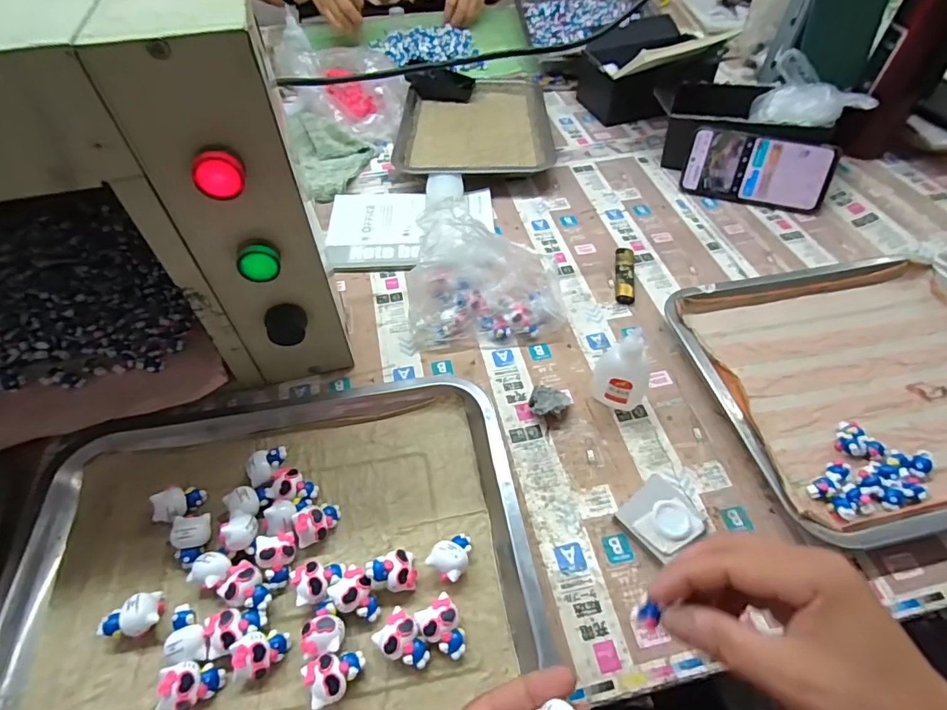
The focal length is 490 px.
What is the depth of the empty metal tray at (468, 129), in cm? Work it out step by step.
Opposite edges: (393, 148), (554, 144)
Actual size parallel to the image plane ≈ 24.1 cm
Size in pixels = sqrt((554 - 393)^2 + (148 - 144)^2) = 161 px
Depth = focal length * actual size / size in pixels = 490 * 24.1 / 161 = 73.3 cm
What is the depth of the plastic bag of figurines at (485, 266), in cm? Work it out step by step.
Opposite edges: (406, 275), (556, 274)
Actual size parallel to the image plane ≈ 14.6 cm
Size in pixels = sqrt((556 - 406)^2 + (275 - 274)^2) = 150 px
Depth = focal length * actual size / size in pixels = 490 * 14.6 / 150 = 47.7 cm
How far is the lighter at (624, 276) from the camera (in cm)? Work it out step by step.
Opposite edges: (625, 247), (624, 305)
Actual size parallel to the image plane ≈ 6.3 cm
Size in pixels = sqrt((625 - 624)^2 + (305 - 247)^2) = 58 px
Depth = focal length * actual size / size in pixels = 490 * 6.3 / 58 = 53.2 cm
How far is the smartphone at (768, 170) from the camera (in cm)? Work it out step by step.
Opposite edges: (688, 158), (831, 181)
Actual size parallel to the image plane ≈ 18.2 cm
Size in pixels = sqrt((831 - 688)^2 + (181 - 158)^2) = 145 px
Depth = focal length * actual size / size in pixels = 490 * 18.2 / 145 = 61.5 cm
